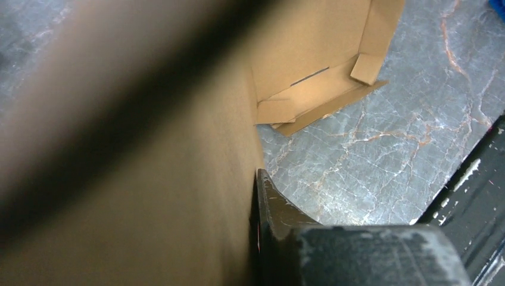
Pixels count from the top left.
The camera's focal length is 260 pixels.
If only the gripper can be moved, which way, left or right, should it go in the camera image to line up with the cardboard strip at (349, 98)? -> Right
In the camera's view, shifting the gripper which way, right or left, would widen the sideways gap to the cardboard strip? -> Left
